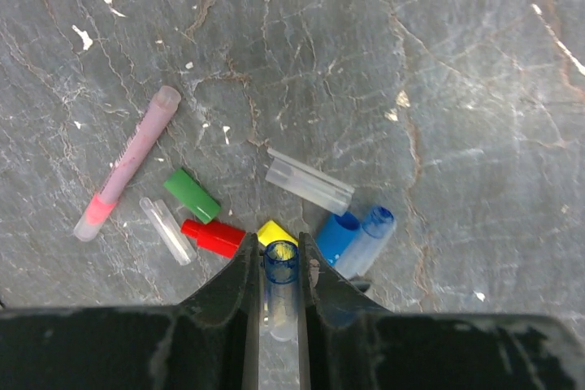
**Question:** How much do the fingers need to go left or right to get in line with the pink pen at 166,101 in centimetres? Positive means right.
**Answer:** -5.0

**Question:** From the wrist camera view, how far is the translucent blue cap at 379,225 from the fingertips in centimetres?
**Answer:** 4.6

**Question:** Robot self-check: advance 2.3cm in gripper direction; still short of the pink pen? Reply YES or NO.
**Answer:** YES

